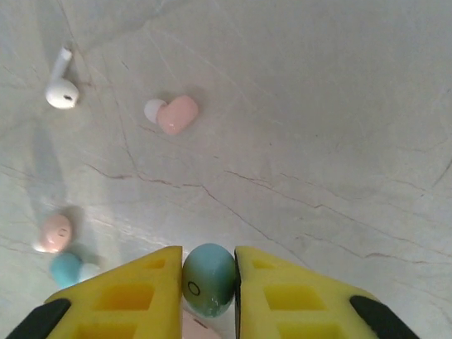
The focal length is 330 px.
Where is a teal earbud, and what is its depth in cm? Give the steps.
Location: (210, 279)
Edge pixels: (209, 243), (209, 317)
Apparent size = 317 - 243 = 74 px
Real size ≈ 1.9 cm
Depth = focal length × real size / apparent size = 330 × 1.9 / 74 = 8.5 cm
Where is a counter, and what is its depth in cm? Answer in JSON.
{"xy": [316, 65], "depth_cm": 15.7}
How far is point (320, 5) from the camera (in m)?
0.153
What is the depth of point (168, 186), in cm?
17.7
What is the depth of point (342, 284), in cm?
6.8
